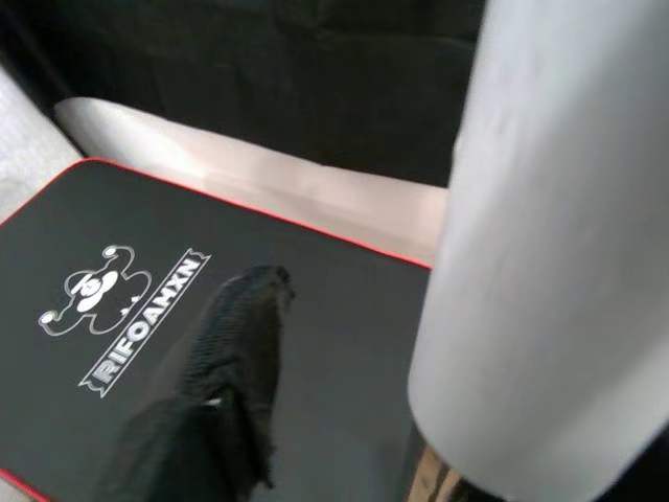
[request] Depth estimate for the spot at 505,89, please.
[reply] 0.065m
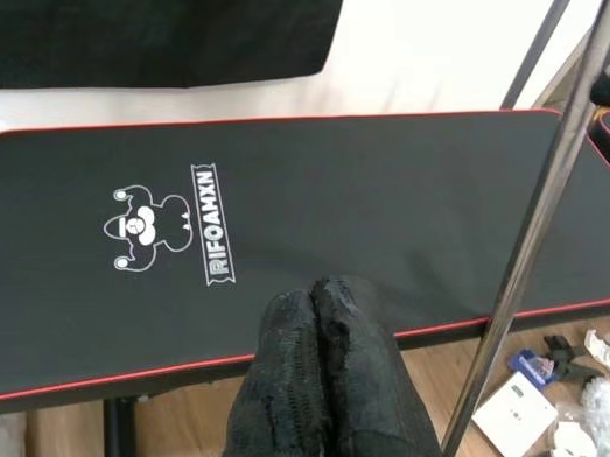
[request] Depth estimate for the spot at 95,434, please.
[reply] 0.690m
